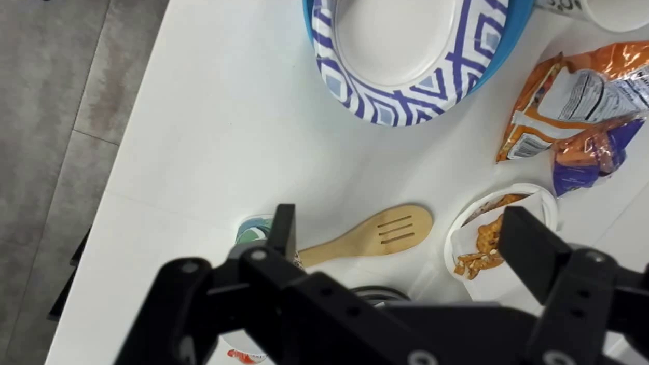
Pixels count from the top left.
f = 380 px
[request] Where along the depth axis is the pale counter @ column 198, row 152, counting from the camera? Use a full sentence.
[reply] The camera's distance to the pale counter @ column 198, row 152 comes out to 35.3 cm.
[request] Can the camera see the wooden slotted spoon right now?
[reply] yes
